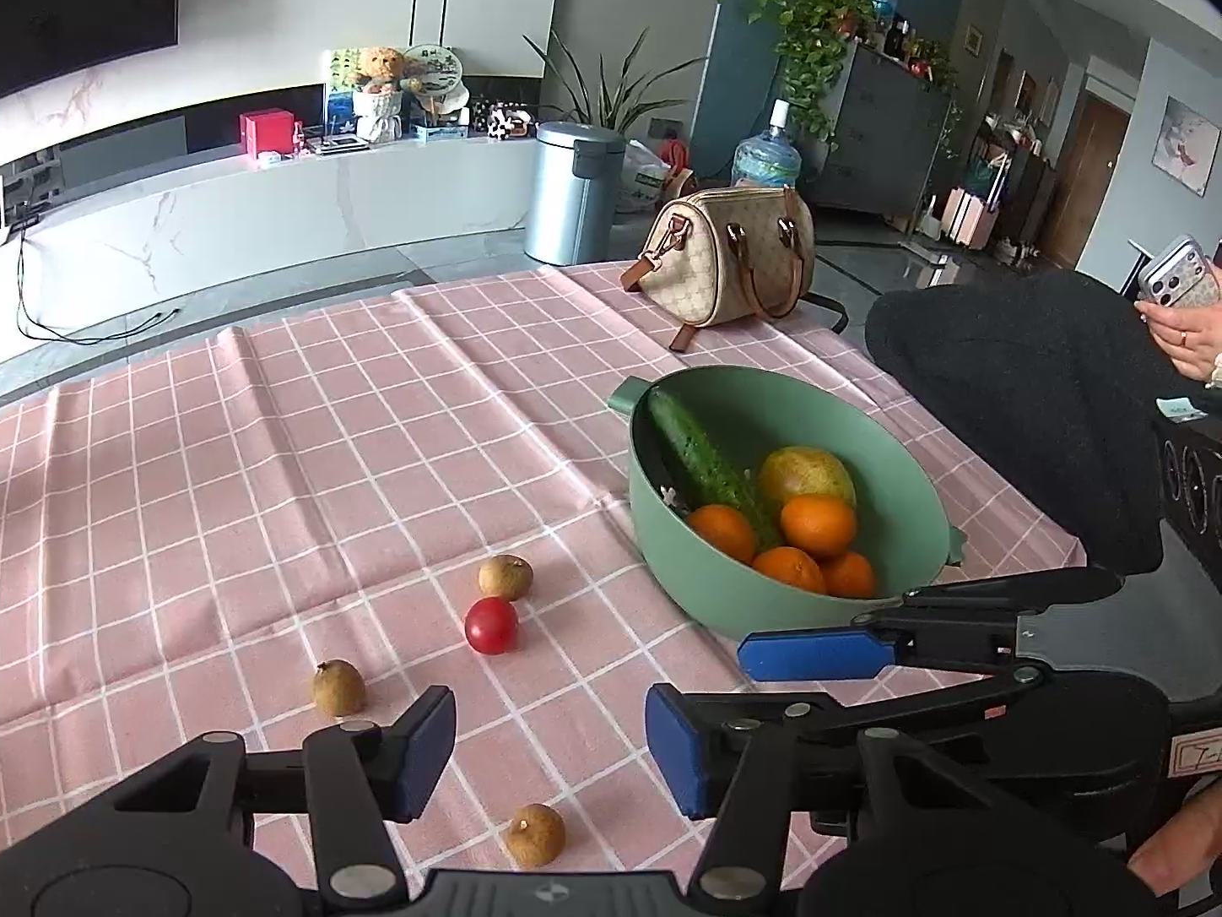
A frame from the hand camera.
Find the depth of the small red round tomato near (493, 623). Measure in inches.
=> approximately 11.8 inches
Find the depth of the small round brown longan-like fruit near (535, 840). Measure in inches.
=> approximately 9.1 inches
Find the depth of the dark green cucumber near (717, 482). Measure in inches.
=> approximately 12.9 inches
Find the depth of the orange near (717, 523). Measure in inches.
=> approximately 11.6 inches
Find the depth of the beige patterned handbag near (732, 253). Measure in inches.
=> approximately 21.2 inches
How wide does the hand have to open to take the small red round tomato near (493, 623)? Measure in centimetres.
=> approximately 2.5 centimetres
